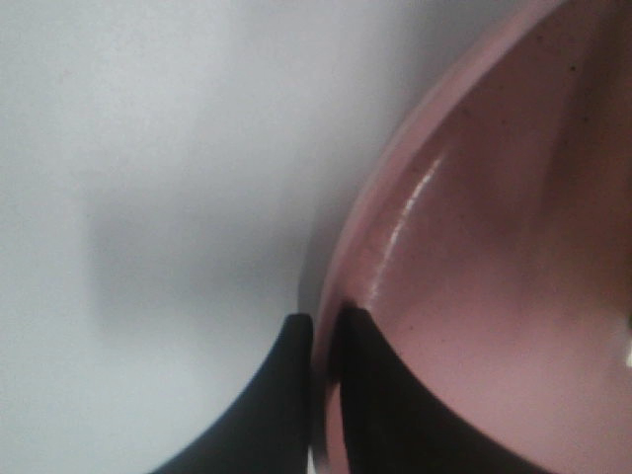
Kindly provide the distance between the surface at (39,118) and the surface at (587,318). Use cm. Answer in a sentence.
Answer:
The segment joining the surface at (39,118) and the surface at (587,318) has a length of 14.3 centimeters.
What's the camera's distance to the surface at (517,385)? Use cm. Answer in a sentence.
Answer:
The estimated depth of the surface at (517,385) from the camera is 13.9 centimeters.
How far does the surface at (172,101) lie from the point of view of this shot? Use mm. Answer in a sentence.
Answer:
The camera is separated from the surface at (172,101) by 104 millimeters.
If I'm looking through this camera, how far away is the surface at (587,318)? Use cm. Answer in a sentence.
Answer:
The camera is separated from the surface at (587,318) by 13.4 centimeters.
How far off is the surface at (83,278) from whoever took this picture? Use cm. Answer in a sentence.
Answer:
The surface at (83,278) lies at roughly 12.1 centimeters from the camera.
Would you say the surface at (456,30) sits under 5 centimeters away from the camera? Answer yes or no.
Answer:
No
